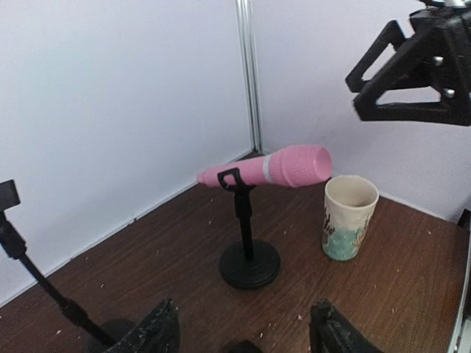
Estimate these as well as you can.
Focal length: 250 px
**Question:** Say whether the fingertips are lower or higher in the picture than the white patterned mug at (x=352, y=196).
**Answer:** lower

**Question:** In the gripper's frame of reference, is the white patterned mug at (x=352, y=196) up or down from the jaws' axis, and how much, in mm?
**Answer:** down: 111 mm

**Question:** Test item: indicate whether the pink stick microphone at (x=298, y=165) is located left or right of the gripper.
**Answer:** right

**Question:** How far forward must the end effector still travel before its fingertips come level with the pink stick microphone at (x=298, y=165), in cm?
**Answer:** approx. 16.0 cm

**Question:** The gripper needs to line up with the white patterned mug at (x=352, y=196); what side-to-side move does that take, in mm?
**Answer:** right: 199 mm

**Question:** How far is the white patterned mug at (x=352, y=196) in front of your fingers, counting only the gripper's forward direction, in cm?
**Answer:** approx. 31.8 cm

